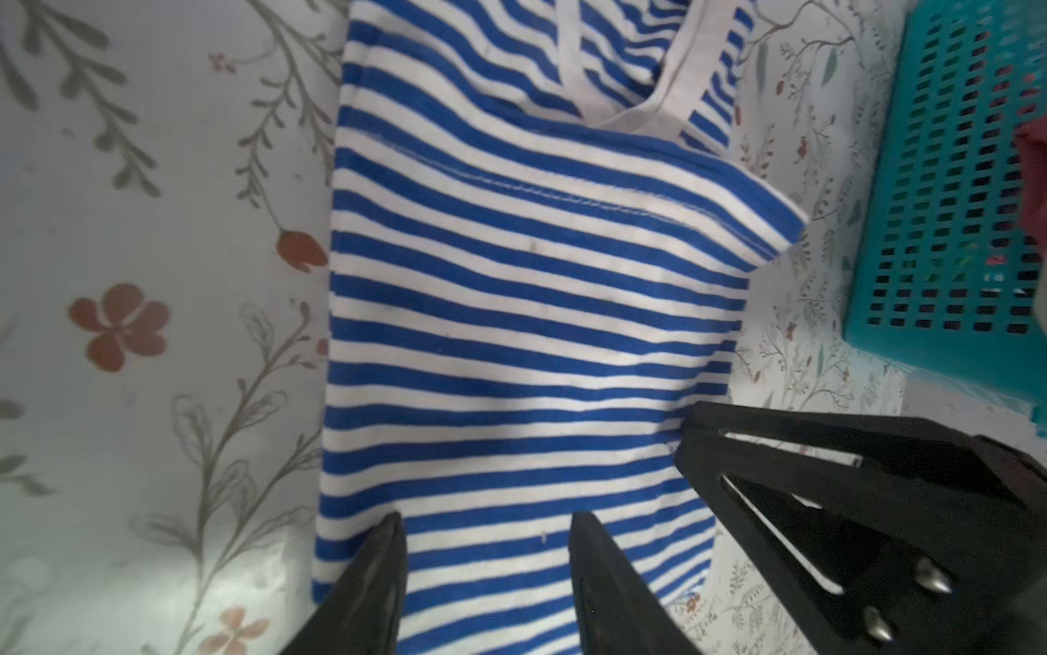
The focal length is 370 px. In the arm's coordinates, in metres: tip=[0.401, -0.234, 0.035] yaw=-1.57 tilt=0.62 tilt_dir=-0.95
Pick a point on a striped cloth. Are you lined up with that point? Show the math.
Striped cloth: at (550, 242)
Going straight down, the gripper lands at: (458, 496)
Gap right in the image ≈ 0.030 m
Gap up in the image ≈ 0.072 m
Image right, in the arm's axes = (cos(yaw), sin(yaw)) = (cos(-1.57), sin(-1.57)) = (0.001, -1.000)
Image up, in the arm's axes = (-sin(yaw), cos(yaw)) = (1.000, 0.001)
Move = gap right * image right + gap up * image up = 0.030 * (0.001, -1.000) + 0.072 * (1.000, 0.001) = (0.072, -0.030) m
New position = tip + move = (0.401, -0.234) + (0.072, -0.030) = (0.473, -0.264) m
Length of the move = sqrt(0.072^2 + (-0.030)^2) = 0.078 m
Lined up (within 0.02 m)? 0.078 >= 0.02, so no
